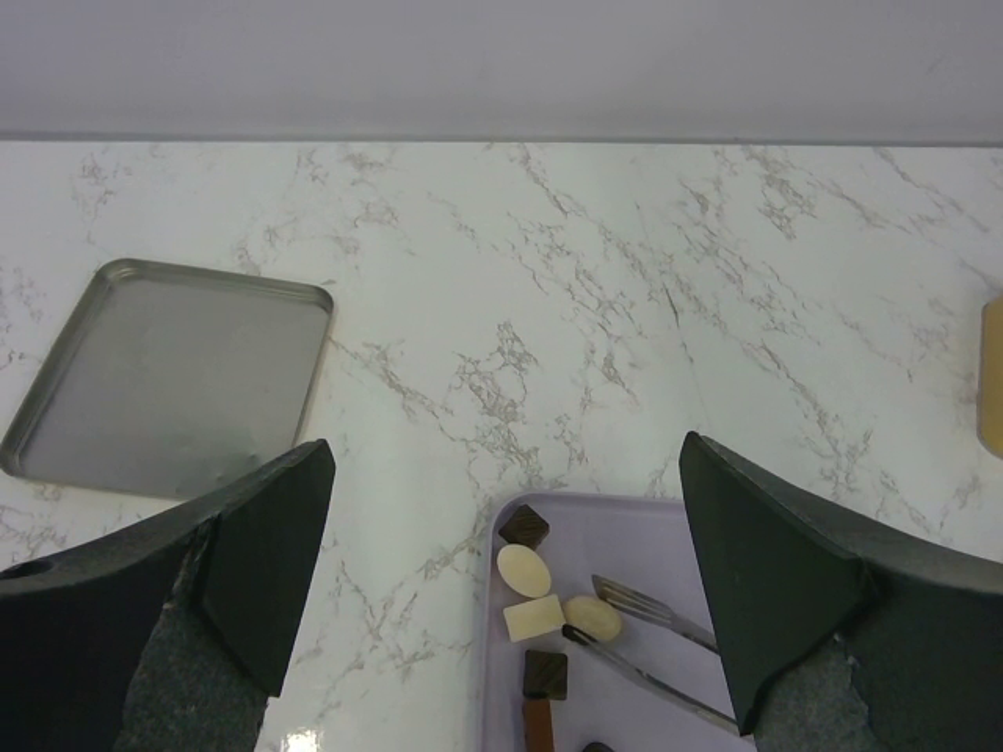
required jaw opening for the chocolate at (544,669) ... 0.026m
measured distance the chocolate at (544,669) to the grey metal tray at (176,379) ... 0.330m
